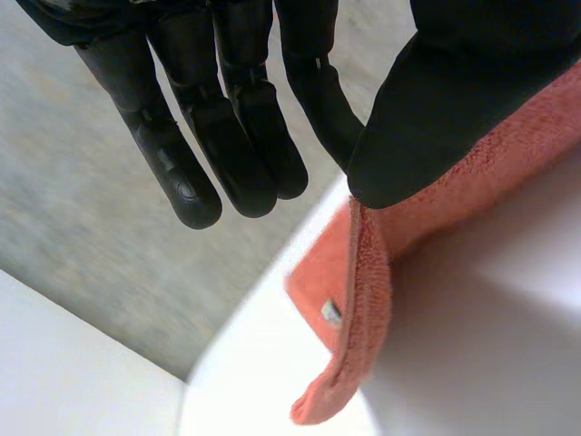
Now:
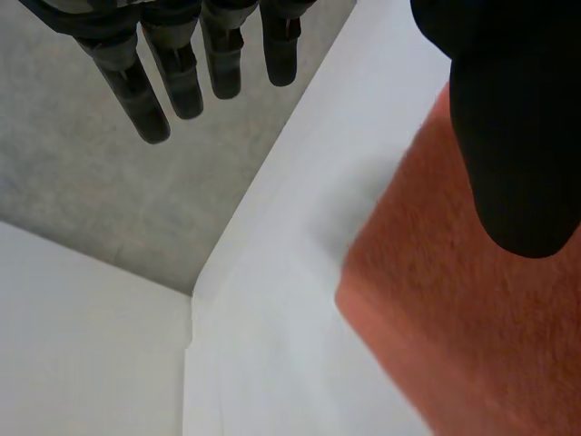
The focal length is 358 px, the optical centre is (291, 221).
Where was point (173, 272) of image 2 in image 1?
[173, 354]
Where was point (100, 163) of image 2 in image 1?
[126, 240]
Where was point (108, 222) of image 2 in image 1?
[121, 296]
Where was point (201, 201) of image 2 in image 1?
[212, 285]
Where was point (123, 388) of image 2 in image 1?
out of view
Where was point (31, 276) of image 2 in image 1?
[38, 342]
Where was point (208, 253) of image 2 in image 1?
[210, 338]
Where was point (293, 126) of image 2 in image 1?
[307, 227]
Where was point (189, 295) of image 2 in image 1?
[184, 382]
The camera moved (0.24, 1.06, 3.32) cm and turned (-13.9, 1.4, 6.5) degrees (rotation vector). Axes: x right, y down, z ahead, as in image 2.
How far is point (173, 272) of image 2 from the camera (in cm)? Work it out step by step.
Same point in image 1: (173, 354)
Lens distortion: small
Without the rotation = (173, 354) rotated by (13.9, -1.4, -6.5) degrees = (181, 274)
Shift in x = 181 - 173 = 8 px, too small to triangulate
Depth by eye ≈ 61.6 cm
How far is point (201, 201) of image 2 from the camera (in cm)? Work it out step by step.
Same point in image 1: (212, 285)
Lens distortion: small
Without the rotation = (212, 285) rotated by (13.9, -1.4, -6.5) degrees = (207, 207)
Shift in x = 207 - 201 = 6 px, too small to triangulate
Depth by eye ≈ 59.0 cm
